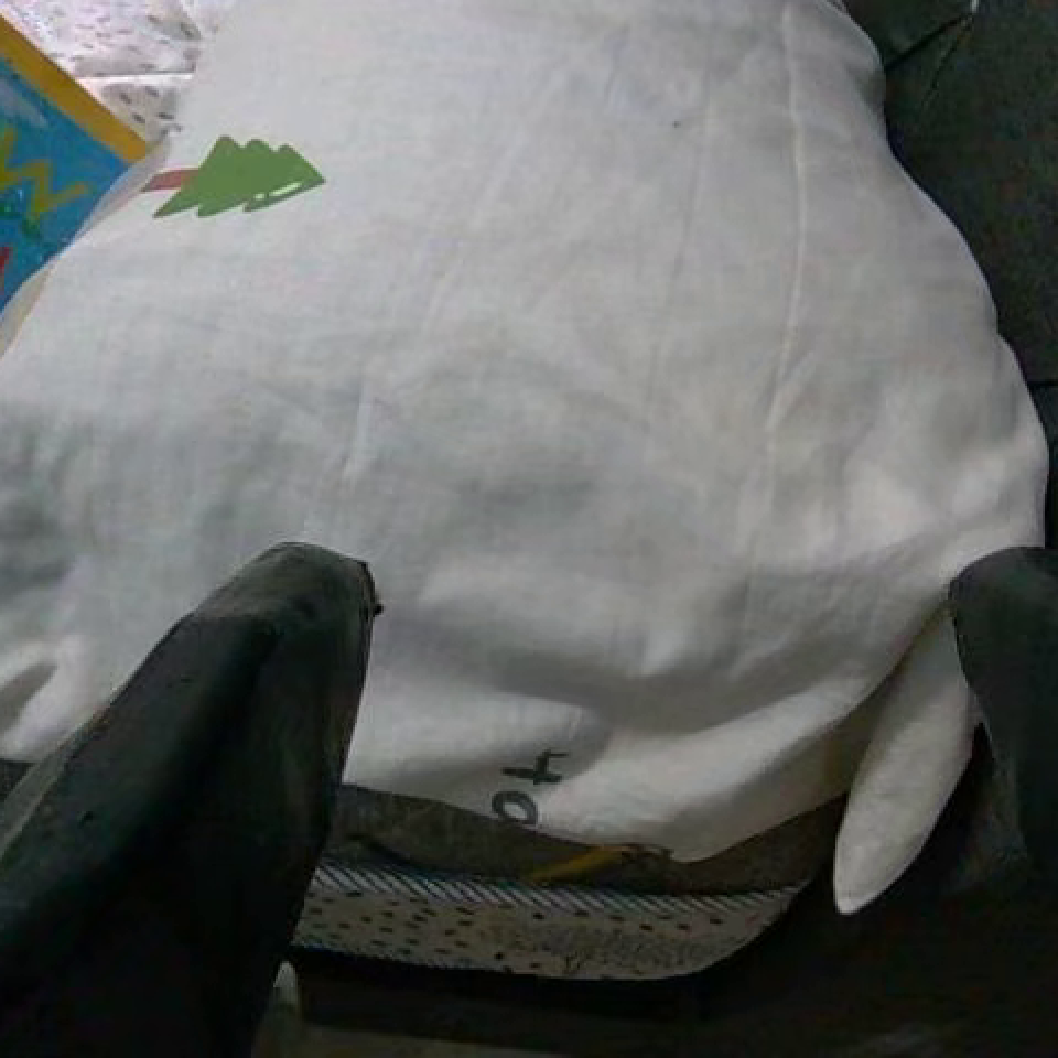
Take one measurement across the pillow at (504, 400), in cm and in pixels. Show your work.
Actual size ≈ 30.3 cm
Edge pixels: (6, 316), (1044, 492)
Size in the image = √((1044 − 6)² + (492 − 316)²) = 1053 px
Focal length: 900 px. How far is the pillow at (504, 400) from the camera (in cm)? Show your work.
Distance from the camera = focal length × actual size ÷ size in the image = 900 × 30.3 ÷ 1053 = 25.9 cm
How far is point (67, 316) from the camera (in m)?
0.247
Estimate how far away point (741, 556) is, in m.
0.239
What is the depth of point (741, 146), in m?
0.292
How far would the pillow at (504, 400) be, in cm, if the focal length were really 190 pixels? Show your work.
Distance from the camera = focal length × actual size ÷ size in the image = 190 × 30.3 ÷ 1053 = 5.5 cm
